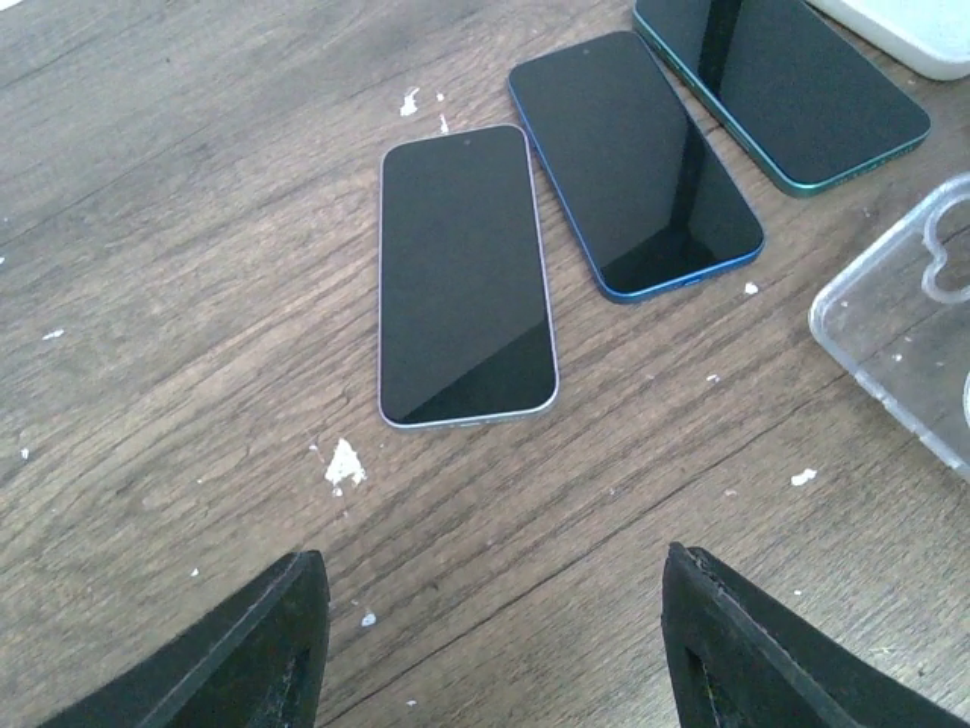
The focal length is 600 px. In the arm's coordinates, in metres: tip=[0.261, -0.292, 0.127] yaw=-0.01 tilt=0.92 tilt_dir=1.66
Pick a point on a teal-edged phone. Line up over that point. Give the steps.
Teal-edged phone: pixel (816, 114)
Spot straight below the gripper: (538, 633)
Error right in the picture ~ 0.134 m
Error up in the picture ~ 0.209 m
Picture right, in the arm's axes = (cos(yaw), sin(yaw)) = (cos(-0.01), sin(-0.01)) = (1.000, -0.010)
Picture up, in the arm's axes = (-sin(yaw), cos(yaw)) = (0.010, 1.000)
Move = error right * picture right + error up * picture up = 0.134 * (1.000, -0.010) + 0.209 * (0.010, 1.000) = (0.136, 0.208) m
Goal = tip + move = (0.261, -0.292) + (0.136, 0.208) = (0.397, -0.084) m
Distance to move = sqrt(0.136**2 + 0.208**2) = 0.249 m
Lined up already (within 0.02 m)? 0.249 >= 0.02, so no
